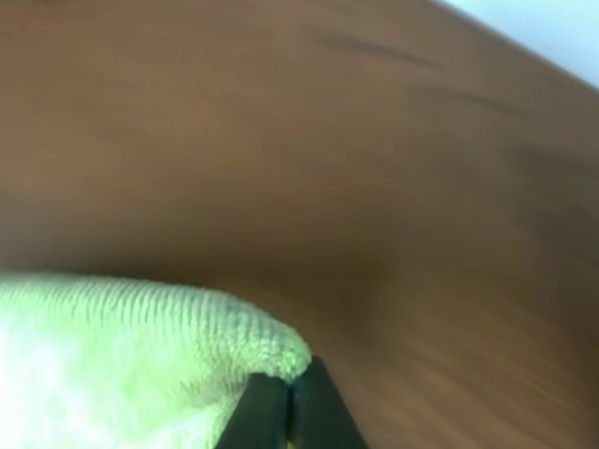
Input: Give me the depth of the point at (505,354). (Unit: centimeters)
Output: 37.6 cm
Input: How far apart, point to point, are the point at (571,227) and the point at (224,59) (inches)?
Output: 12.7 in
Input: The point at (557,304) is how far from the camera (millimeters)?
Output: 392 mm
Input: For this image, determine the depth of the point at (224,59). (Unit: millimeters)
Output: 419 mm
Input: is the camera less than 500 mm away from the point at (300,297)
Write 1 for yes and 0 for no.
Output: 1
